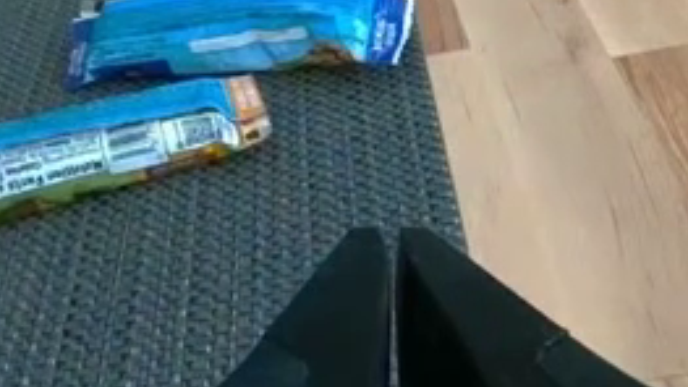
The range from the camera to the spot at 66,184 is twenty-six centimetres.
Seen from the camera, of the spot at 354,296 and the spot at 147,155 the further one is the spot at 147,155.
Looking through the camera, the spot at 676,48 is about twenty-nine centimetres away.
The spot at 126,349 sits twenty-three centimetres from the camera.
